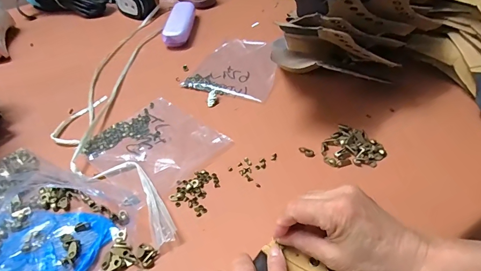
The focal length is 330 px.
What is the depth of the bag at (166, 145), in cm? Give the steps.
Opposite edges: (83, 153), (231, 140)
Physical span ≈ 19.5 cm
Span in the image = √((231 - 83)² + (153 - 140)²) = 149 px
Depth = focal length × physical span / span in the image = 330 × 19.5 / 149 = 43.2 cm
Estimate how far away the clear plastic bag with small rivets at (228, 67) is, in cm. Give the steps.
Opposite edges: (187, 76), (270, 92)
Physical span ≈ 14.0 cm
Span in the image = √((270 - 187)² + (92 - 76)²) = 85 px
Depth = focal length × physical span / span in the image = 330 × 14.0 / 85 = 54.4 cm
